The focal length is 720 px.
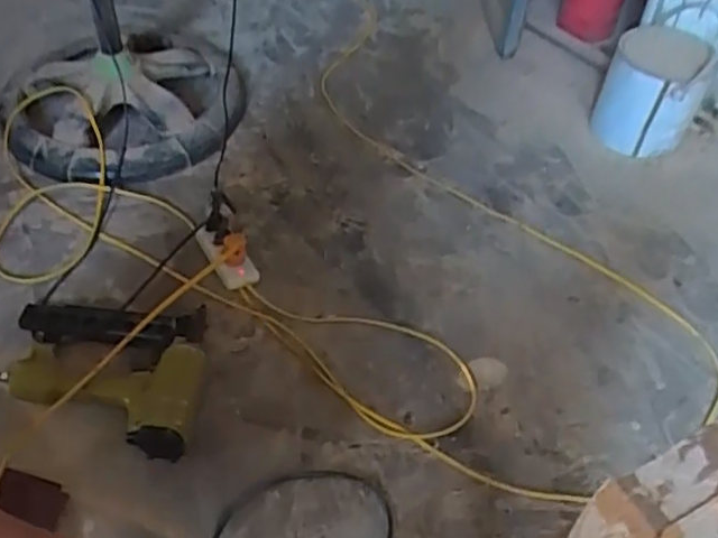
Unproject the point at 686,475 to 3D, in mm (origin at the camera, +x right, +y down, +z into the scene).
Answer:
(219, 139, 501)

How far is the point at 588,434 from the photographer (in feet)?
3.346

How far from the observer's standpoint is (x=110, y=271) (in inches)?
44.59

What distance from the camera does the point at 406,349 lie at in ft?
3.618

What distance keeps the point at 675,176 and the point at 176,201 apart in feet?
2.935

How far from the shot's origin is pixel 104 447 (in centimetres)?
94.5

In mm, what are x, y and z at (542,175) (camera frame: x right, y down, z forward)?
(330, -169, 1329)

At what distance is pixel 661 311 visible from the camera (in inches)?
44.61

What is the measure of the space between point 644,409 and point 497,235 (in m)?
0.387

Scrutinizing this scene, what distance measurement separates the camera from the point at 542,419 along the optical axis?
1028mm

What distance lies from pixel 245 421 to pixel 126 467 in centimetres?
17.2

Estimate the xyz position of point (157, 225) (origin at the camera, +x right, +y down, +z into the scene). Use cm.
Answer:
(-34.7, -7.4, 122.5)

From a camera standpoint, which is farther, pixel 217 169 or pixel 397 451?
pixel 217 169

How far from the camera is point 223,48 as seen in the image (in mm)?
1378

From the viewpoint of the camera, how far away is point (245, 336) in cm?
110.2

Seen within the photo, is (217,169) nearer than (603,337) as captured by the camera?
No

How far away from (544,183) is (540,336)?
0.331 m

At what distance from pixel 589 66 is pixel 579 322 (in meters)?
0.661

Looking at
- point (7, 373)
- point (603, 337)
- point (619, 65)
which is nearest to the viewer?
point (7, 373)

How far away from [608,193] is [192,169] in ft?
2.482

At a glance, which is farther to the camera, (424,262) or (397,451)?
(424,262)

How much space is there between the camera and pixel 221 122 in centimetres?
127.6

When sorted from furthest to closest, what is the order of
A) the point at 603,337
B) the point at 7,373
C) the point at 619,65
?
1. the point at 619,65
2. the point at 603,337
3. the point at 7,373
